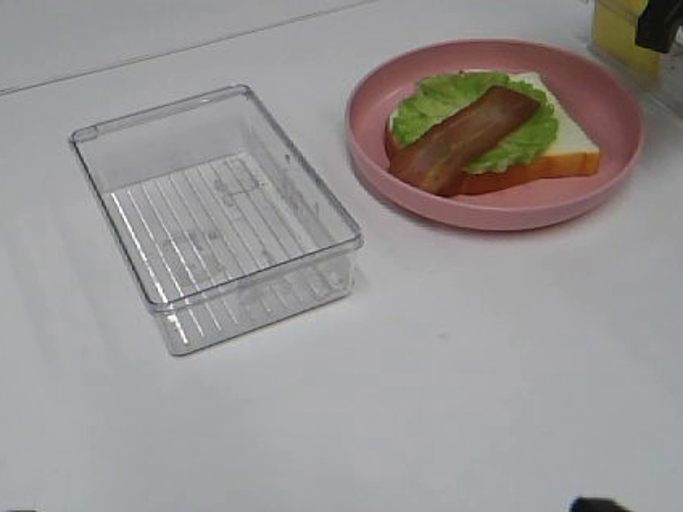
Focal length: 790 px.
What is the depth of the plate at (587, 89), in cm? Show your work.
Actual size ~ 20.2 cm
Edge pixels: (348, 135), (643, 135)
Size in the image = 643 - 348 = 295 px
Distance = focal length * actual size / size in the image = 790 * 20.2 / 295 = 54.1 cm
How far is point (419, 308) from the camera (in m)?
0.487
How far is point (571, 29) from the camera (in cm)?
70.3
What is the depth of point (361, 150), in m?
0.556
